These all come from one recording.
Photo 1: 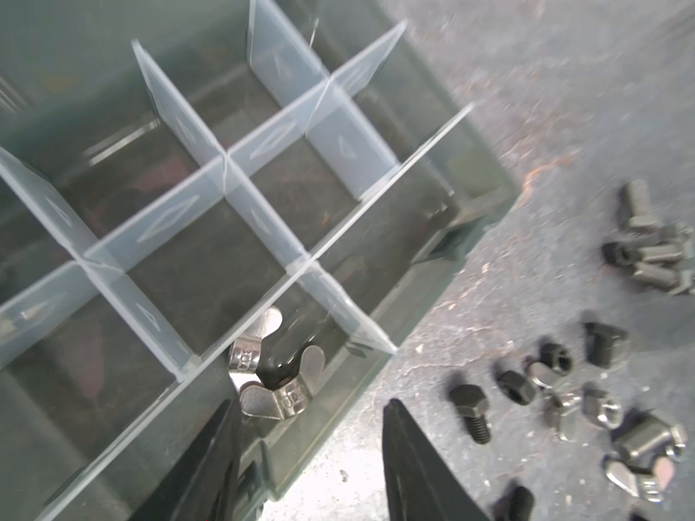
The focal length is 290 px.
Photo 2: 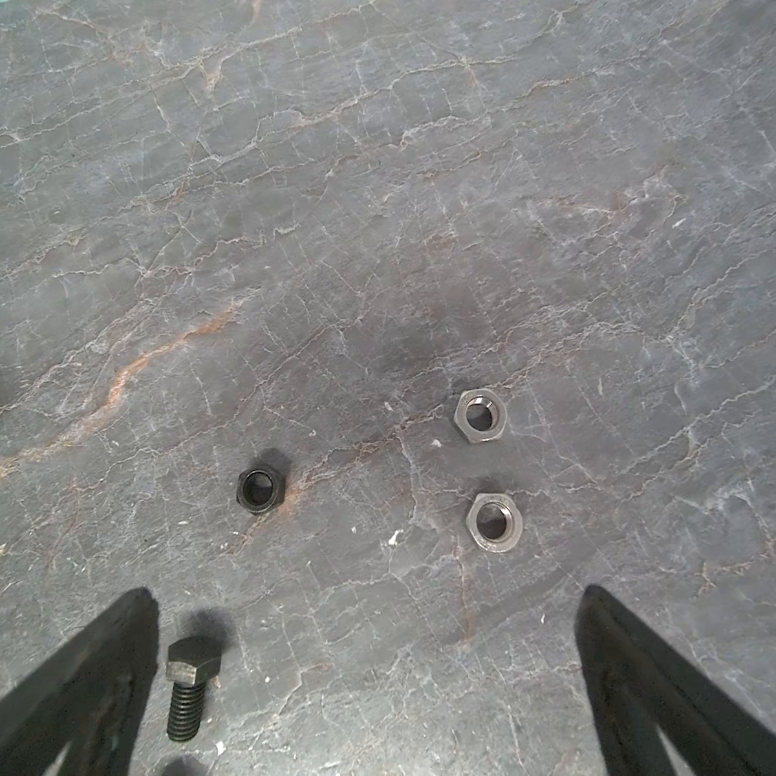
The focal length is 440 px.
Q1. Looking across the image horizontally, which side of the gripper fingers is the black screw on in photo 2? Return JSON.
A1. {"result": "left"}

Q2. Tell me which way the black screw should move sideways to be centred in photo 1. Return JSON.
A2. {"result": "left"}

